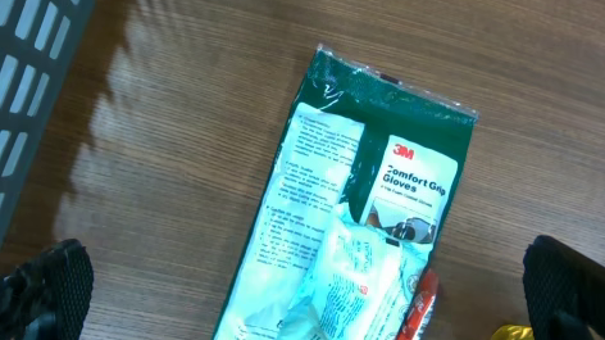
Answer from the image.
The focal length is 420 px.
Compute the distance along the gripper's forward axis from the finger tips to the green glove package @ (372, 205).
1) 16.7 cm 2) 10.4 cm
1
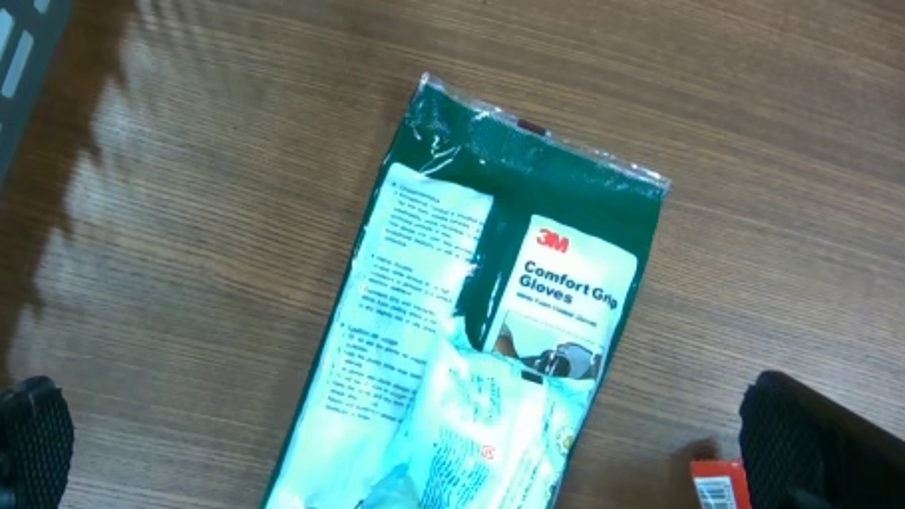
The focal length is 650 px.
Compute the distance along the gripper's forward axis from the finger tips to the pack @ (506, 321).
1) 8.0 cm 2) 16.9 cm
2
